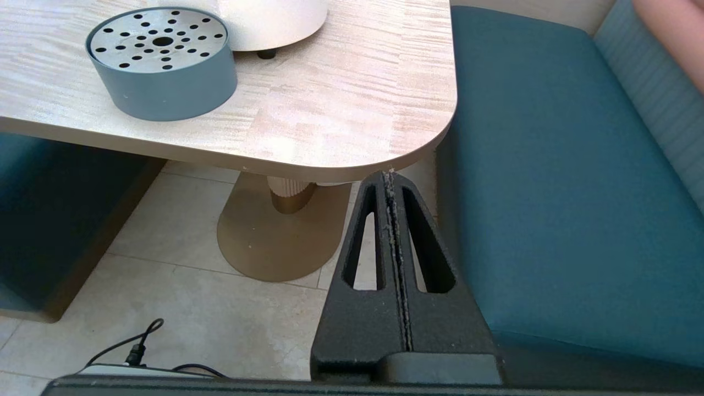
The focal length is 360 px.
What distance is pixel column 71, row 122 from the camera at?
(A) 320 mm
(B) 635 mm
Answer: (A) 320 mm
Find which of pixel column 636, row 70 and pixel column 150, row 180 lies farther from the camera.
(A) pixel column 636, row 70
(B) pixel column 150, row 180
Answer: (B) pixel column 150, row 180
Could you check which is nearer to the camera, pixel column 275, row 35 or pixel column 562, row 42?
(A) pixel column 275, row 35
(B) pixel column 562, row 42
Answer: (A) pixel column 275, row 35
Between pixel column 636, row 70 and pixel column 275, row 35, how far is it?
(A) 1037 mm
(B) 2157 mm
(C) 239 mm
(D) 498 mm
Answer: (A) 1037 mm
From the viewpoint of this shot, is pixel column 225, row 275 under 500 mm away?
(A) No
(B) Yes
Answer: (A) No
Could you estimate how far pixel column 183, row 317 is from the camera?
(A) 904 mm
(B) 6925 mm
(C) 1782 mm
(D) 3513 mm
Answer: (A) 904 mm
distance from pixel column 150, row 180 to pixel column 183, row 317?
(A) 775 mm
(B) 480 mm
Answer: (B) 480 mm
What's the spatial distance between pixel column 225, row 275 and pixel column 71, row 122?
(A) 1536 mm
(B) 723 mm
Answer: (B) 723 mm
